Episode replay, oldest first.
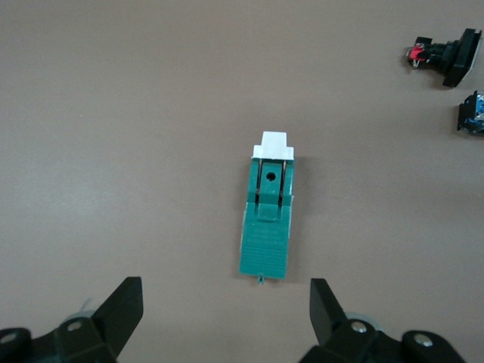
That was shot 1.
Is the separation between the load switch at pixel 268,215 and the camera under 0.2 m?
No.
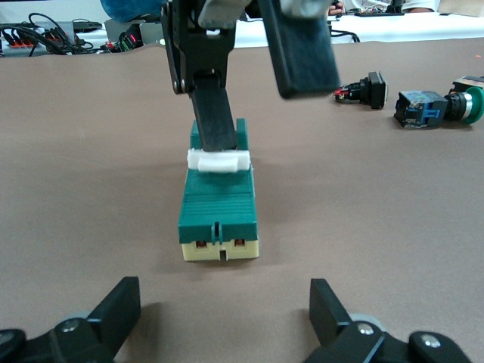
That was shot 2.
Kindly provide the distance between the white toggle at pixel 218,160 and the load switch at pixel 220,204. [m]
0.028 m.
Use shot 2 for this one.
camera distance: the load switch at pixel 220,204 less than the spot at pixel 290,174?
Yes.
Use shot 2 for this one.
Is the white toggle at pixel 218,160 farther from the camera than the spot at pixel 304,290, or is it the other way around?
The white toggle at pixel 218,160.
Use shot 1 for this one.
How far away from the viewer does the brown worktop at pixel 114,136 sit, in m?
0.345 m.
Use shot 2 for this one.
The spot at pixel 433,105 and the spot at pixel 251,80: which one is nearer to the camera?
The spot at pixel 433,105.
